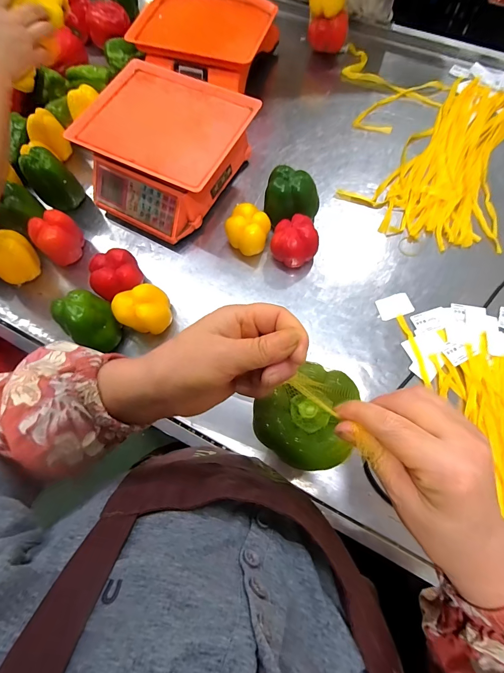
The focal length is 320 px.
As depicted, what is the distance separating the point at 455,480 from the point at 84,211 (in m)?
0.764

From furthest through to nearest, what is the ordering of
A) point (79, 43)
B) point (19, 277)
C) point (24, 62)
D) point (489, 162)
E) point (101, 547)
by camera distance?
point (79, 43) > point (489, 162) > point (19, 277) > point (24, 62) > point (101, 547)

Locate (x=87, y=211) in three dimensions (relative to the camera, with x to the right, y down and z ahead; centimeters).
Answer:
(-34.7, -26.3, 67.4)

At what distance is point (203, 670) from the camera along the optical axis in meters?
0.143

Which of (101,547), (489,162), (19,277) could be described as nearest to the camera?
(101,547)

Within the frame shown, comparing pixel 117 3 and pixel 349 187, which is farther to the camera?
pixel 117 3

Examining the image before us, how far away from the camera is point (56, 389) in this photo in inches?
8.88

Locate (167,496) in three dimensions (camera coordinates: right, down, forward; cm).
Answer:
(-5.9, 11.0, 22.0)

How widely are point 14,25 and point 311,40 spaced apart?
2.085ft

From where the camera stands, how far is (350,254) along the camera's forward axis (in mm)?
628

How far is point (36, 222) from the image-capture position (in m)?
0.569

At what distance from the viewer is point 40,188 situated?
621mm

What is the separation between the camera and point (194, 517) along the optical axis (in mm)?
219

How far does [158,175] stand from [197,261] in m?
0.163

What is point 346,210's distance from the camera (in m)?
0.661

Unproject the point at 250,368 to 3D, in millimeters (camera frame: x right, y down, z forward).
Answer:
(-1, 21, 208)

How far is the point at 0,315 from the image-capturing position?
628 millimetres

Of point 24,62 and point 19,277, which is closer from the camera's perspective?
point 24,62

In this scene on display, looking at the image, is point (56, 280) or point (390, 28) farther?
point (390, 28)

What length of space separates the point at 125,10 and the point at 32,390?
1.035m

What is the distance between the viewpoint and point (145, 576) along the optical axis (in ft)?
0.559

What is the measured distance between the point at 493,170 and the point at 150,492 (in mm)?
863

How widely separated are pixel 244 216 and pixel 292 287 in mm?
156
